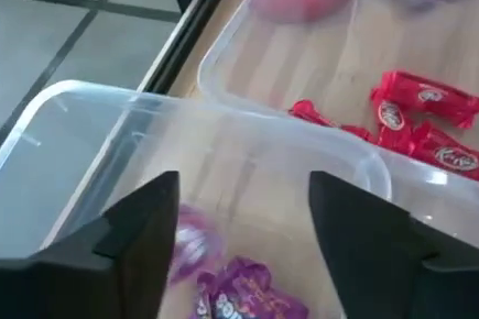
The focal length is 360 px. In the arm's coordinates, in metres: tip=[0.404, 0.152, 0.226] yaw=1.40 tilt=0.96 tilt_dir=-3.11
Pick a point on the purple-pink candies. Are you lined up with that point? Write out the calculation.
Purple-pink candies: pixel (241, 294)
Going straight down, the gripper lands at: (306, 298)
Gap right in the image ≈ -0.052 m
Gap up in the image ≈ 0.003 m
Image right, in the arm's axes = (cos(yaw), sin(yaw)) = (cos(1.40), sin(1.40)) = (0.170, 0.985)
Image up, in the arm's axes = (-sin(yaw), cos(yaw)) = (-0.985, 0.170)
Move = gap right * image right + gap up * image up = -0.052 * (0.170, 0.985) + 0.003 * (-0.985, 0.170) = (-0.012, -0.051) m
Target = tip + move = (0.404, 0.152) + (-0.012, -0.051) = (0.392, 0.101) m
Distance to move = sqrt((-0.012)^2 + (-0.051)^2) = 0.052 m
Lined up (within 0.02 m)? 0.052 >= 0.02, so no
